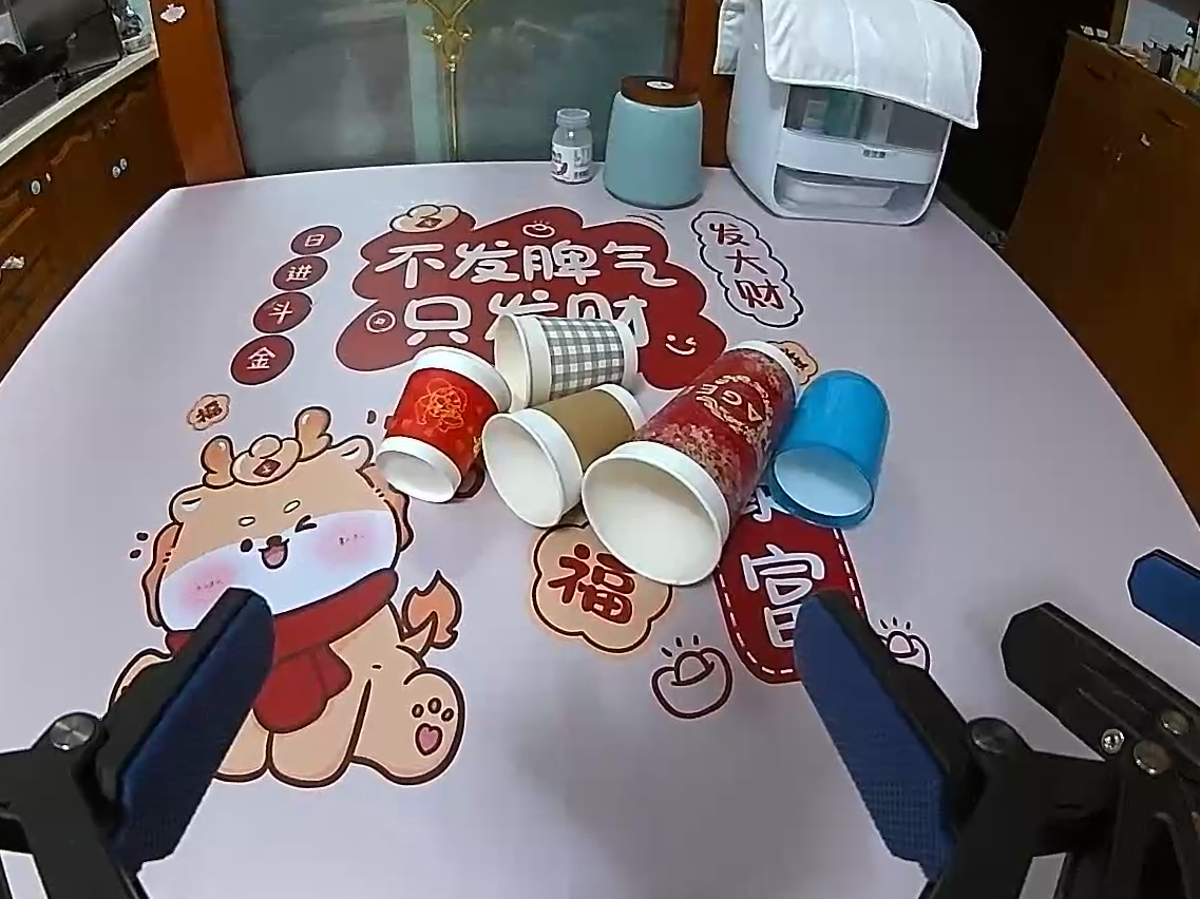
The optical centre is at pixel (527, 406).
[request] Please state where the small white bottle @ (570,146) is relative to the camera as three numbers (x, y, z) in cm, using axes x right, y down, z forward.
[reply] (5.0, -32.1, 72.4)
[request] What is the position of the teal canister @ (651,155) expressed in the camera frame? Axes: x right, y down, z forward. Answer in cm.
[reply] (13.5, -28.7, 66.5)
